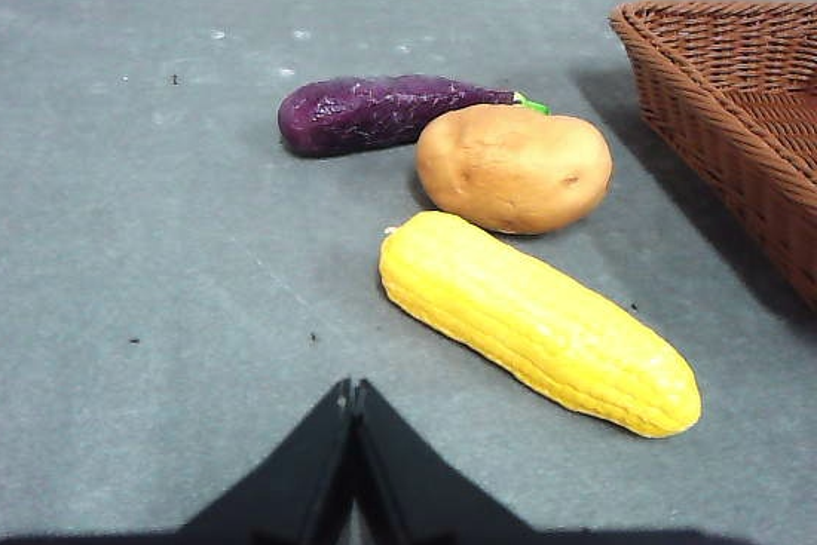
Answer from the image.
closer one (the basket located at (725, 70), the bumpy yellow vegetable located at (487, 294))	the bumpy yellow vegetable
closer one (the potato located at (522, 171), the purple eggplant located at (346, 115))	the potato
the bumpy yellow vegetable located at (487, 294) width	4.3 cm
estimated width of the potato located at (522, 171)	6.1 cm
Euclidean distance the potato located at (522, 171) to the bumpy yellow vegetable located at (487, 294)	8.0 cm
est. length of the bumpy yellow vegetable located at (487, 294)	13.2 cm
